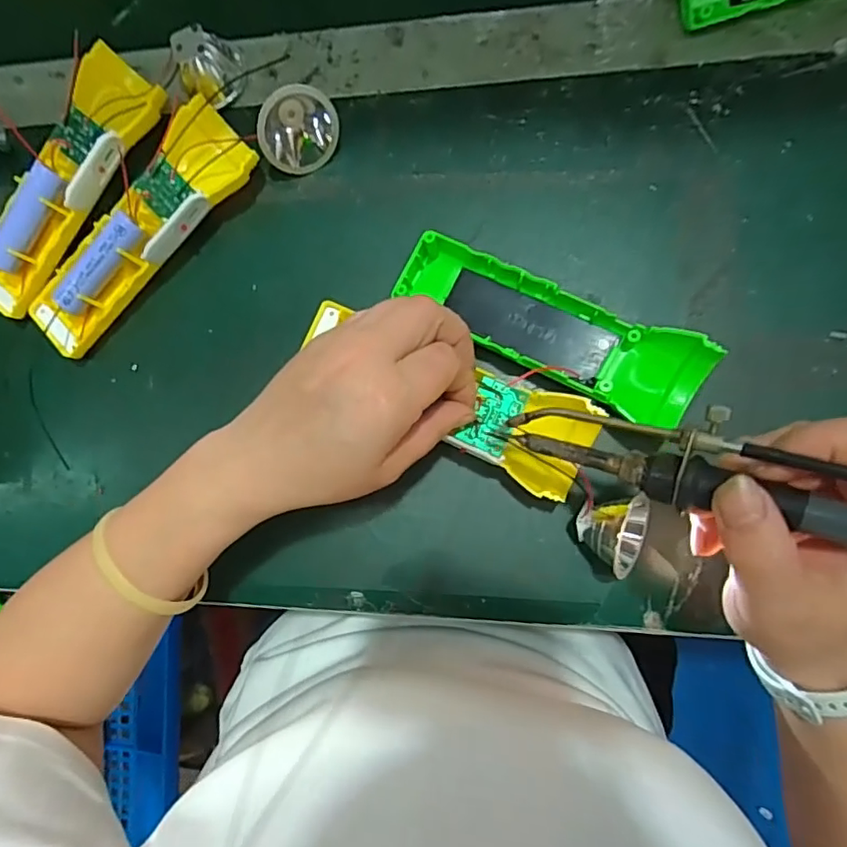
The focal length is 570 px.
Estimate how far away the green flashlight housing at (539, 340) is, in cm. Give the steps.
Endpoints: (400, 274), (699, 389)
Physical span ≈ 16.8 cm
Span in the image = √((699 − 400)² + (389 − 274)²) = 320 px
Distance = focal length × physical span ÷ span in the image = 570 × 16.8 ÷ 320 = 29.9 cm
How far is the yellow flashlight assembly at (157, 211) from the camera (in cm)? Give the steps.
Endpoints: (229, 124), (39, 329)
Physical span ≈ 16.3 cm
Span in the image = √((229 − 39)² + (329 − 124)²) = 280 px
Distance = focal length × physical span ÷ span in the image = 570 × 16.3 ÷ 280 = 33.2 cm
